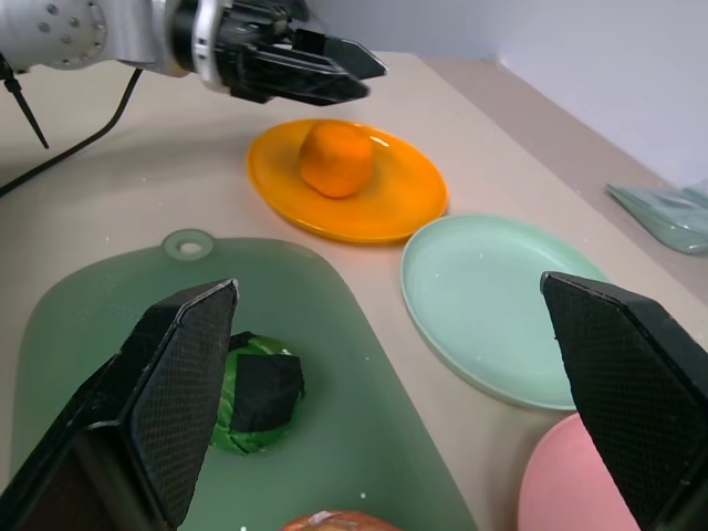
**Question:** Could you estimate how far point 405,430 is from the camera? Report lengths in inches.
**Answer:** 10in.

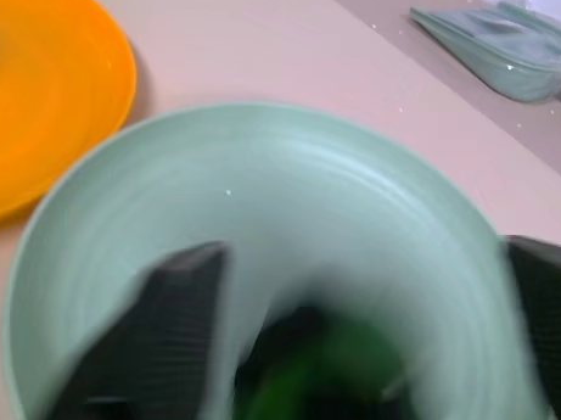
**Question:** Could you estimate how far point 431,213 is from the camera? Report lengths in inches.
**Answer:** 9in.

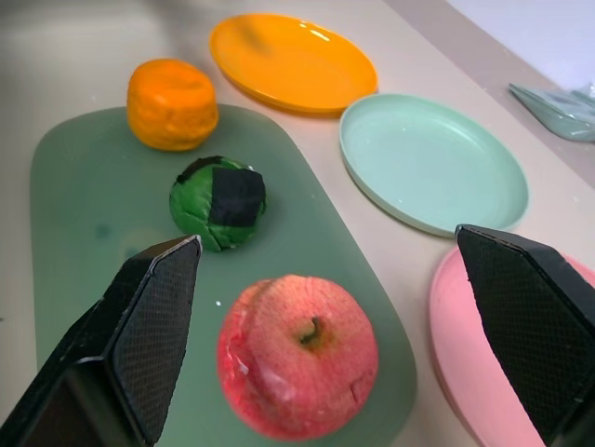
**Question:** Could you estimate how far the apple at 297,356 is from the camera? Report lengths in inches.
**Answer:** 6in.

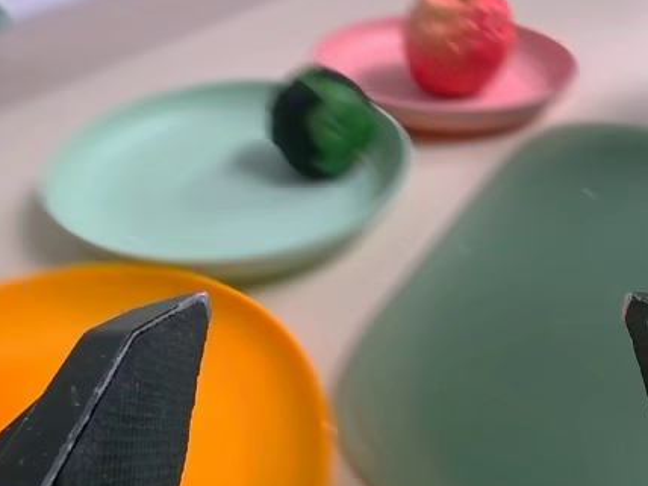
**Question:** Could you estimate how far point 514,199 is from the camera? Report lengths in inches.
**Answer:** 13in.

